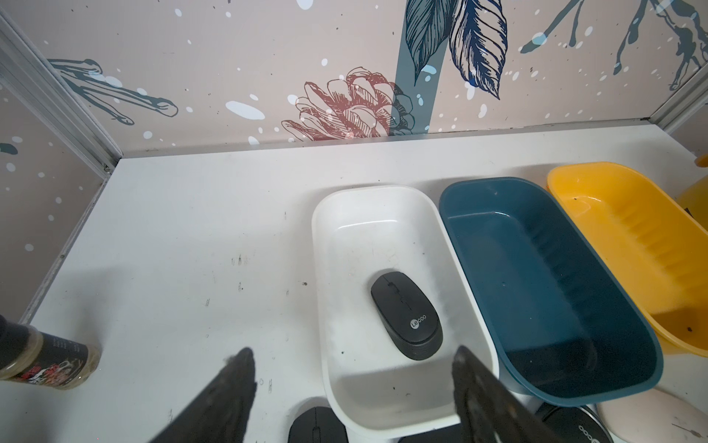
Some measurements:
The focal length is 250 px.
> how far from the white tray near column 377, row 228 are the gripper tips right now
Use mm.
285
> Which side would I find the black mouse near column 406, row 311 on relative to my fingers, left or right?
right
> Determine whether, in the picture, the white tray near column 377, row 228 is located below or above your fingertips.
above
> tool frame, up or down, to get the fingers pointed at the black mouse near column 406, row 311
down
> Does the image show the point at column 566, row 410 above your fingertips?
no
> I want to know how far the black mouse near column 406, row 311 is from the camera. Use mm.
282
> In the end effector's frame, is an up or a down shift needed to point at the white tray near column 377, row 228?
down
